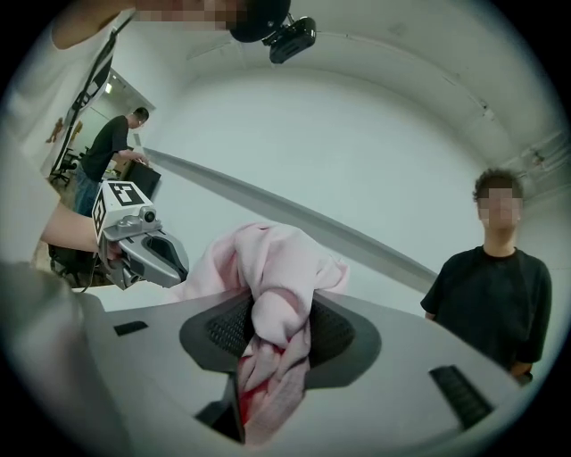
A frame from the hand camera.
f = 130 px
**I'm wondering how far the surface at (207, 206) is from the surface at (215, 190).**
15.8 centimetres

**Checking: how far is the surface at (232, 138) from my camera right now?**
94.8 centimetres

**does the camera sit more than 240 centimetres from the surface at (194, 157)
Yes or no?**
no

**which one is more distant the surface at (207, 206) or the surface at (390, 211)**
the surface at (207, 206)

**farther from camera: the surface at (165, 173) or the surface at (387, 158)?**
the surface at (165, 173)

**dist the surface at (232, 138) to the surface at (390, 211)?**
126.2 centimetres

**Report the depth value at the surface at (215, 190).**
108.0 centimetres

